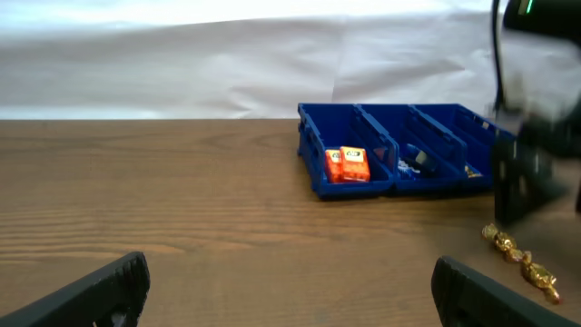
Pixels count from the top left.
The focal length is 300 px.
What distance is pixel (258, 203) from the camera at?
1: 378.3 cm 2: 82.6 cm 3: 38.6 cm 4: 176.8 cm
3: 38.6 cm
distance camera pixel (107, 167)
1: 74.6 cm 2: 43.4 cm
2: 43.4 cm
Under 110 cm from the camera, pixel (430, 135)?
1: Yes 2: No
1: Yes
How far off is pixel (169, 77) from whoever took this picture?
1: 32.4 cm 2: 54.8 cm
2: 54.8 cm
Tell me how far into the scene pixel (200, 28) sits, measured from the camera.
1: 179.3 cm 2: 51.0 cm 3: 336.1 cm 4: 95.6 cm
2: 51.0 cm
